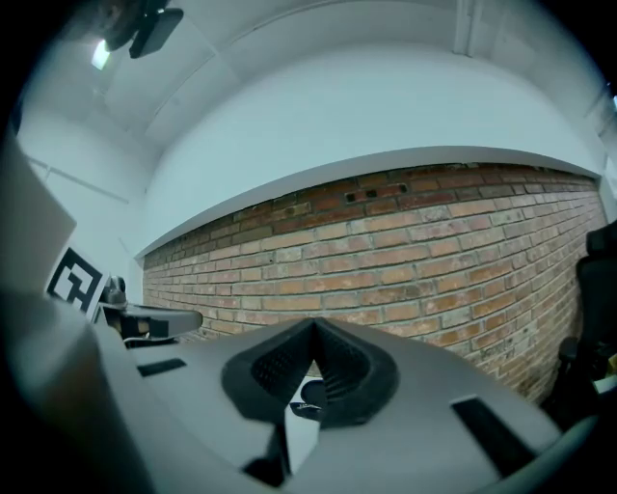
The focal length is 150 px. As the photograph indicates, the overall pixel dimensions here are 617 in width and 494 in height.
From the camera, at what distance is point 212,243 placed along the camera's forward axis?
0.700 metres

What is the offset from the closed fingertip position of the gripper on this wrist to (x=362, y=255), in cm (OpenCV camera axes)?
(16.8, -2.2, 35.6)

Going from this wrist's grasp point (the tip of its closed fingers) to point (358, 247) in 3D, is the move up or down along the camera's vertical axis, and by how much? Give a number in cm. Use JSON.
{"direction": "up", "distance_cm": 4.7}

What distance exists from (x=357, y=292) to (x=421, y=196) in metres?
0.407

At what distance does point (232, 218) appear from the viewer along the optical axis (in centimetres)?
68.2

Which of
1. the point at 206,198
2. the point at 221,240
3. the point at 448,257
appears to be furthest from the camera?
the point at 221,240

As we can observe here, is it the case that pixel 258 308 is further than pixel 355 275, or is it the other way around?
pixel 258 308

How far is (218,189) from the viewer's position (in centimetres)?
55.1

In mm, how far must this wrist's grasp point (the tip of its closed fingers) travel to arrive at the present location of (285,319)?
452

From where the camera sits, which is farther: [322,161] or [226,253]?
[226,253]

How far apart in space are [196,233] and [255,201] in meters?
0.557

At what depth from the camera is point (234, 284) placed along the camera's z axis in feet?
1.961

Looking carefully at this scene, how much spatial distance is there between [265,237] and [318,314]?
14.35 inches

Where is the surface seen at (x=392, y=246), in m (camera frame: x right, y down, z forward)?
(0.258, 0.002, 0.436)

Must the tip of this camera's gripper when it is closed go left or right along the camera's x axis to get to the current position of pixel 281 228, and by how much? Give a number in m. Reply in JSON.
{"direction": "left", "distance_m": 0.117}

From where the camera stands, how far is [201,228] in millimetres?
767

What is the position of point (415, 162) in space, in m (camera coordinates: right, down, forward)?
(0.347, -0.283, 0.396)

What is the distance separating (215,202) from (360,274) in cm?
63.6

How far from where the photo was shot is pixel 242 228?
646 mm

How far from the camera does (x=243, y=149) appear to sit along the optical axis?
560 mm

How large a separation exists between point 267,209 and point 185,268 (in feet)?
2.301

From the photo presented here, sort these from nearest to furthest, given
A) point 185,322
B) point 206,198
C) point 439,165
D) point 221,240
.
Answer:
1. point 185,322
2. point 439,165
3. point 206,198
4. point 221,240

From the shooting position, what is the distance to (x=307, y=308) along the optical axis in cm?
47.9

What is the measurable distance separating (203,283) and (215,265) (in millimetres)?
136

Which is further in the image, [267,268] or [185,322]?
[267,268]

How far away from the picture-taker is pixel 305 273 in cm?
50.8

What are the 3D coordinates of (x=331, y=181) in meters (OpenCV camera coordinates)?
(0.073, -0.253, 0.547)
